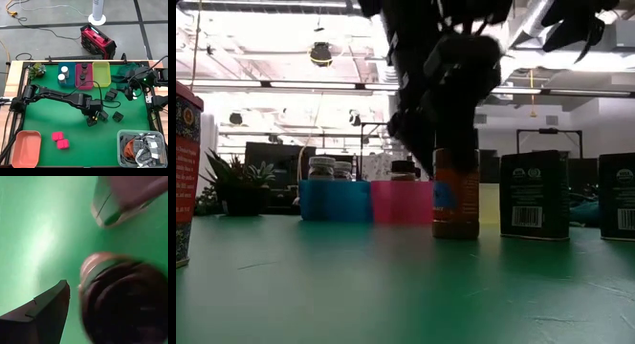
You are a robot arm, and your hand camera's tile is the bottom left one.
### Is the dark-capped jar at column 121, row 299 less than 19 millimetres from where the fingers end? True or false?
false

